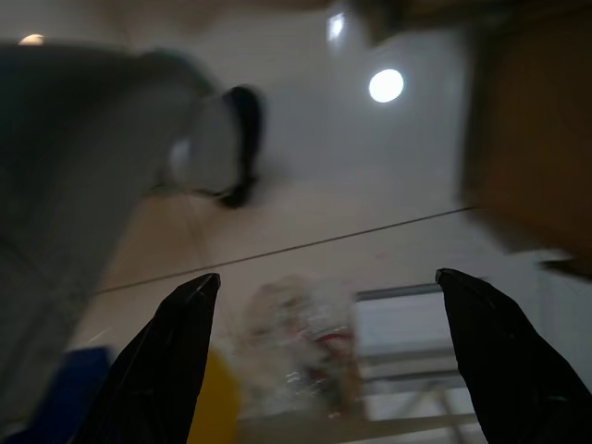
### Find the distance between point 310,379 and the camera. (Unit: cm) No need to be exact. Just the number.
67

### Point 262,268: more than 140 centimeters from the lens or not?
no

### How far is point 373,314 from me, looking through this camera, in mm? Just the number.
645

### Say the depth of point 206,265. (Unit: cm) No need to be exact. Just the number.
66

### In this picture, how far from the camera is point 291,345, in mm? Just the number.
655

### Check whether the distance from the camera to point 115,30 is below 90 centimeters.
yes

